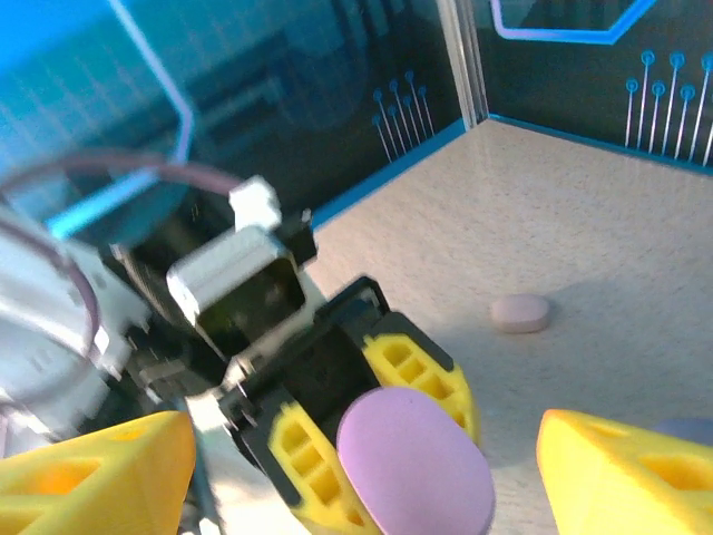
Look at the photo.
The spot at (86,460) is at a depth of 0.07m.
Along the camera's viewing axis, the spot at (464,382) is 0.17m out.
Of the spot at (263,379) and the spot at (681,193), the more distant from the viewpoint is the spot at (681,193).
Of the spot at (647,289) and the spot at (19,233), the one nearer the lens is the spot at (19,233).
